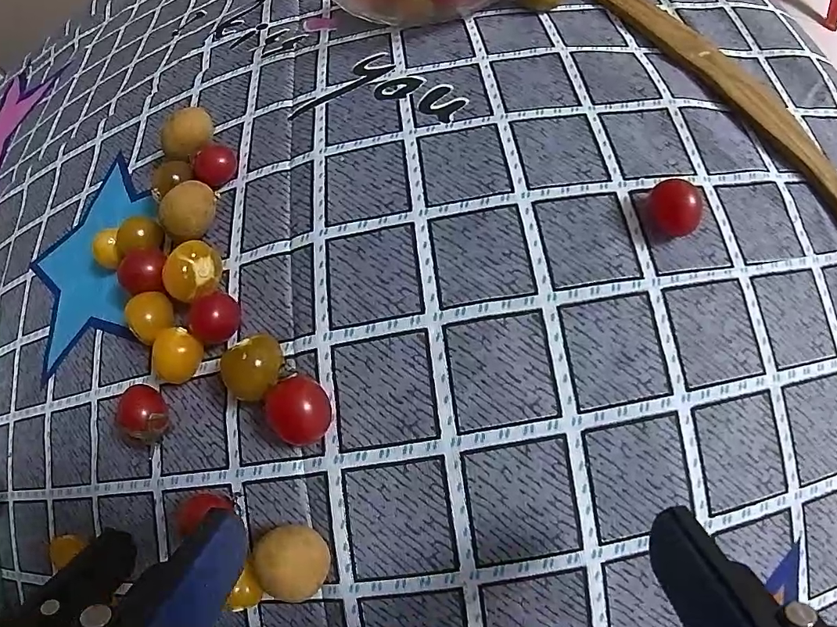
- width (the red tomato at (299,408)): 22 mm
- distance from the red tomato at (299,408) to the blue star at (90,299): 147 mm
